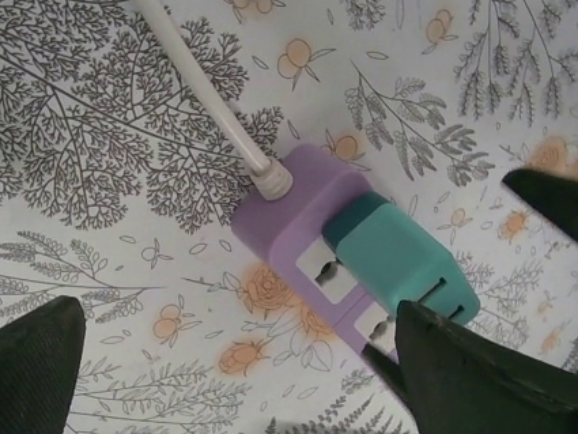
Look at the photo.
> Let me know the depth of the purple plastic socket strip at 279,221. Use cm.
Measured from the camera, the purple plastic socket strip at 279,221 is 19.5 cm away.
> Is the spot at 283,320 or the spot at 61,65 the nearer one?
Between the spot at 283,320 and the spot at 61,65, the one closer to the camera is the spot at 61,65.
> How much is the distance from the spot at 206,113 to the spot at 522,136, in cm?
The distance separating the spot at 206,113 and the spot at 522,136 is roughly 17.8 cm.
> Distance from camera: which is greater, the spot at 522,136 or the spot at 465,17?
As for the spot at 522,136 and the spot at 465,17, the farther away is the spot at 522,136.
